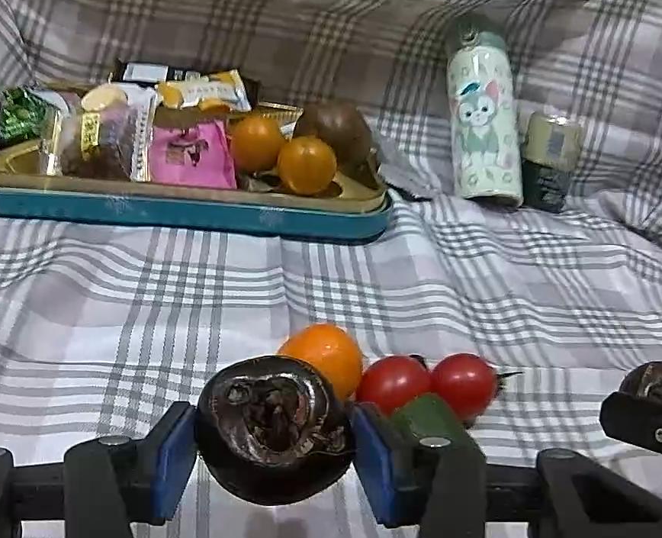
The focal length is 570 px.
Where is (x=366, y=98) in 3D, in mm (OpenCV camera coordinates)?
(38, -171, 556)

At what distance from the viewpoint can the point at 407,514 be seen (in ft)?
0.321

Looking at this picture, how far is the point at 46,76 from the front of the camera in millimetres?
462

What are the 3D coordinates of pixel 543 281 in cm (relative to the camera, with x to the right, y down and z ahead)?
(15.9, 0.8, 40.3)

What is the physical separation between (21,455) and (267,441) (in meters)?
0.120

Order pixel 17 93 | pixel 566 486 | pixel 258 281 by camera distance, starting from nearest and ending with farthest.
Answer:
pixel 566 486 < pixel 258 281 < pixel 17 93

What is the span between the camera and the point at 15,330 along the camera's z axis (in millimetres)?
235

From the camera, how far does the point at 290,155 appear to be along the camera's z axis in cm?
35.2

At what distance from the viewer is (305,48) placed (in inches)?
20.57

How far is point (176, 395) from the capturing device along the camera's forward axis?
23.8cm

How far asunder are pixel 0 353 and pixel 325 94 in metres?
0.416

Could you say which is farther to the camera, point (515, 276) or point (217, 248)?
point (515, 276)

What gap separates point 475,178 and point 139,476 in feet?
1.432

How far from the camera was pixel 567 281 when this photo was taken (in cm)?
41.4

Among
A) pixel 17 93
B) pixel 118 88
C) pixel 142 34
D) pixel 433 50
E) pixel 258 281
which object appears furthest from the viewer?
pixel 433 50

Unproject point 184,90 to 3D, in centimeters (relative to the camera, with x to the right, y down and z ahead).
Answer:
(-12.4, -15.5, 46.3)

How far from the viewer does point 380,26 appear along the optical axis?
1.651 ft

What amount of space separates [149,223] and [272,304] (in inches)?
4.16

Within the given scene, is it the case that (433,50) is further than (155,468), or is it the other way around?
(433,50)

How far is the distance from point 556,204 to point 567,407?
290 mm

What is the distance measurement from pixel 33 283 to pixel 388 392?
0.593 ft

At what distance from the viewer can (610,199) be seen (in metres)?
0.560
